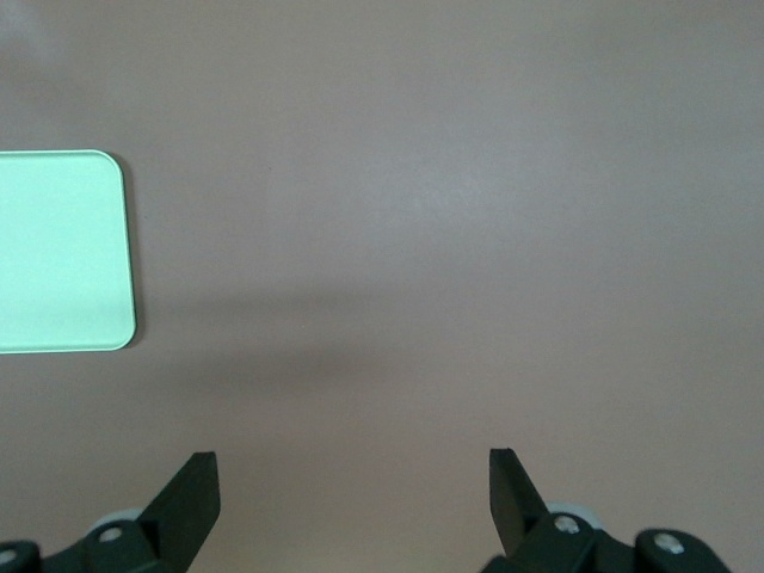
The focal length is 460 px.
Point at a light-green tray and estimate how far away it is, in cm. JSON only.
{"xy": [65, 250], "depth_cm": 61.1}
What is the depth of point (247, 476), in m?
0.661
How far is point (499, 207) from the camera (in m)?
0.621
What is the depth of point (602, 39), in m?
0.597
